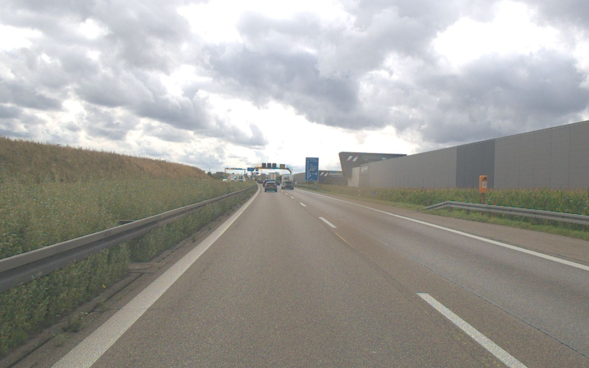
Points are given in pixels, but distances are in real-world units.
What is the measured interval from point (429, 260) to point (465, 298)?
391 cm

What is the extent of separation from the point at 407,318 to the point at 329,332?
114 centimetres

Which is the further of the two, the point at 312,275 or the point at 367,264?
the point at 367,264

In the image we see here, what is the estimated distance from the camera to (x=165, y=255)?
40.9ft

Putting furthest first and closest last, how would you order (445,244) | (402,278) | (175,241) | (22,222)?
(445,244)
(175,241)
(402,278)
(22,222)

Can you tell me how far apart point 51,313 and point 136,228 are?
171 inches

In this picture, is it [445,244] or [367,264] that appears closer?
[367,264]

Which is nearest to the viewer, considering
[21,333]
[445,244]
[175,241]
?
[21,333]

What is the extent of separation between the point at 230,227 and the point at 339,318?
13.3m

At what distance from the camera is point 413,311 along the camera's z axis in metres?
7.16

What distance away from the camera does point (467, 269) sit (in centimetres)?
1068

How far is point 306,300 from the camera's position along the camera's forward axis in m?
7.87

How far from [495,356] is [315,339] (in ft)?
5.46

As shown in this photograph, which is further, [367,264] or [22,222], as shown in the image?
[367,264]

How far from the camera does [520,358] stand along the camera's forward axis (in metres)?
5.29

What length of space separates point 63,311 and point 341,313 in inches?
123

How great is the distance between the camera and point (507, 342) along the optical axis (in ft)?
19.2

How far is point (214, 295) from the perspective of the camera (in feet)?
26.5

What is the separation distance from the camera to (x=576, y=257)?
12.9 meters

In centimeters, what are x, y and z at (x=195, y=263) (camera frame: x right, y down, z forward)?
(-185, 140, 1118)

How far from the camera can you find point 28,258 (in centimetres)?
591

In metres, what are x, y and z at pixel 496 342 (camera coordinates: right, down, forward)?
(1.96, 1.46, 5.85)

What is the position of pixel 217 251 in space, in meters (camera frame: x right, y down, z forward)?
(-1.68, 1.40, 13.15)
